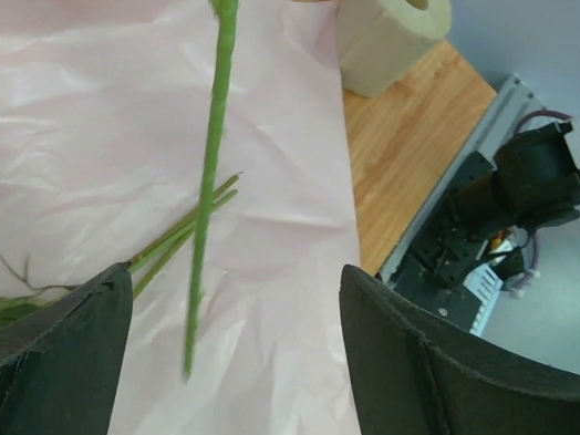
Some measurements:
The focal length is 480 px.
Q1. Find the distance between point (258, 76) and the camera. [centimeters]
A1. About 50.6cm

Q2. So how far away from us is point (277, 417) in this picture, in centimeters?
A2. About 36.4cm

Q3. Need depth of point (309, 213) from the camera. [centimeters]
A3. About 46.8cm

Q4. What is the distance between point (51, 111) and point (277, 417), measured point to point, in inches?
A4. About 12.0in

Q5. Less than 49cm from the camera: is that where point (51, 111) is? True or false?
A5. True

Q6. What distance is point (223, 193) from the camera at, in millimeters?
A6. About 428mm

